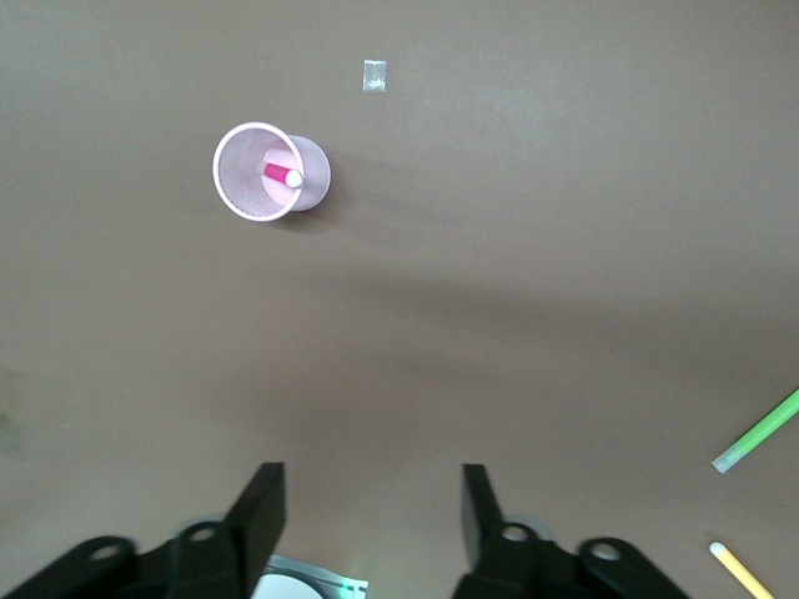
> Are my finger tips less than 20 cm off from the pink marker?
No.
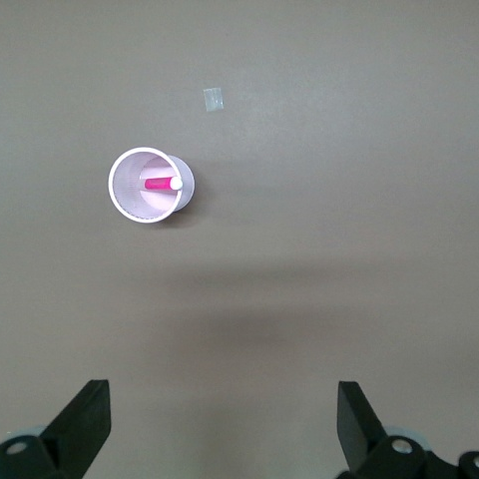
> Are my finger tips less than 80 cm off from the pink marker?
Yes.
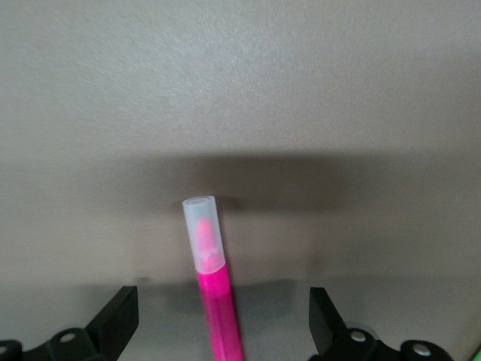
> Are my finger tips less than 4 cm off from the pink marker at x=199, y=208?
No.
